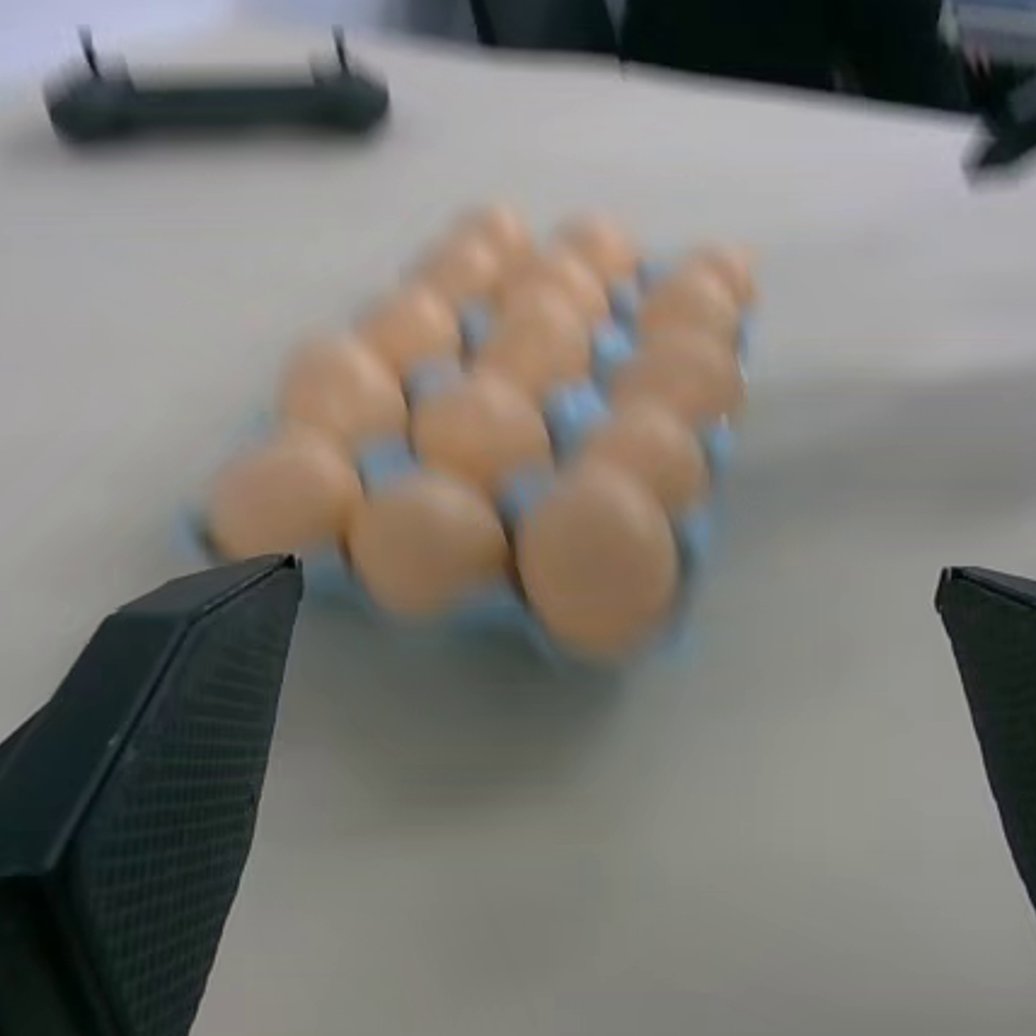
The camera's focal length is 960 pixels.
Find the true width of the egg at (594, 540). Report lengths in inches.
1.6 in.
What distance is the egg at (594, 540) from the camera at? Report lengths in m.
0.223 m.
